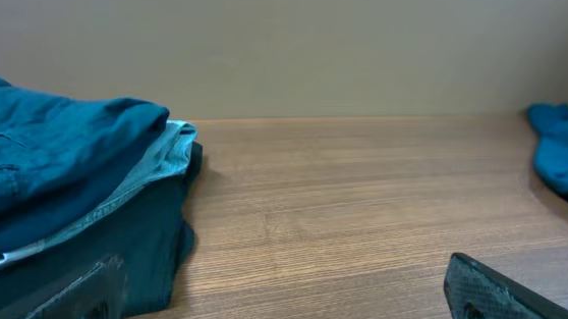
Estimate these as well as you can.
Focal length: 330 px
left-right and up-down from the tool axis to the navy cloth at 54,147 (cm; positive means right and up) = -20, -5
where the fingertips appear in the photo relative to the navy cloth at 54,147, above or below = below
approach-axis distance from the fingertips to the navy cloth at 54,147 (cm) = 19
